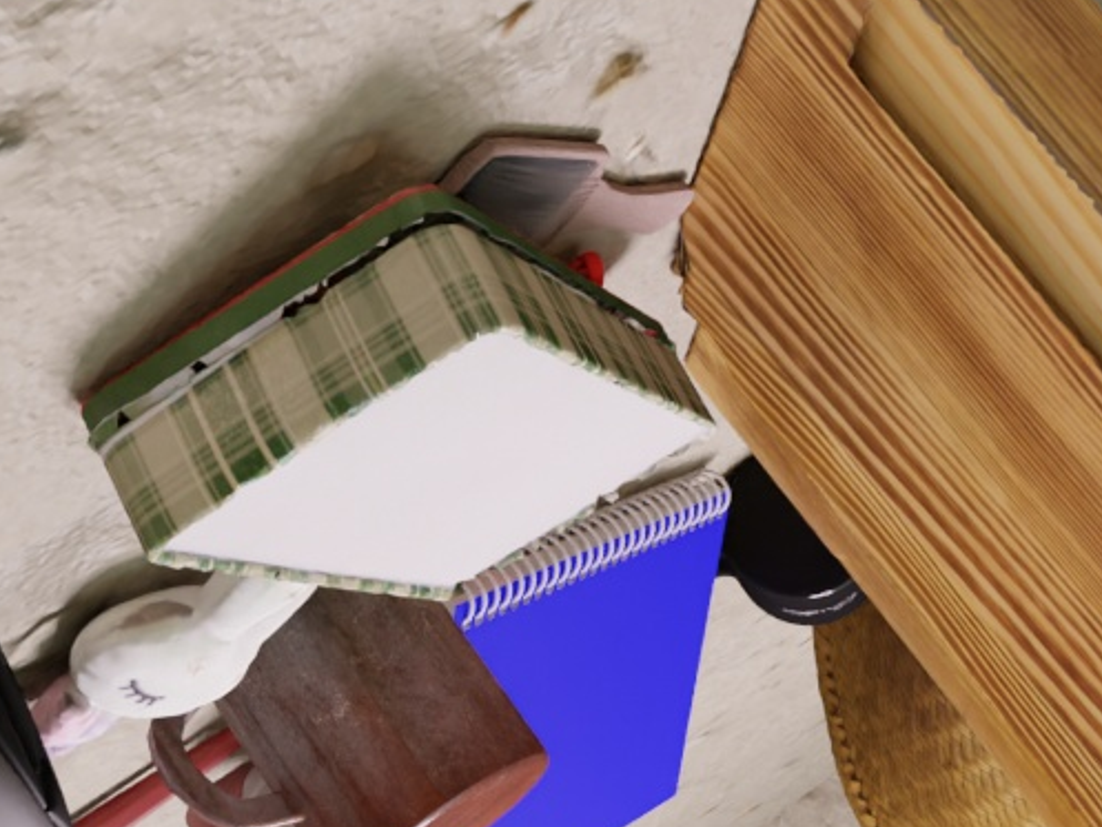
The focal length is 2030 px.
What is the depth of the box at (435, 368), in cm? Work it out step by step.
Opposite edges: (150, 560), (603, 287)
Real size ≈ 15.0 cm
Size in pixels = √((603 - 150)² + (560 - 287)²) = 529 px
Distance from the camera = focal length × real size / size in pixels = 2030 × 15.0 / 529 = 57.6 cm
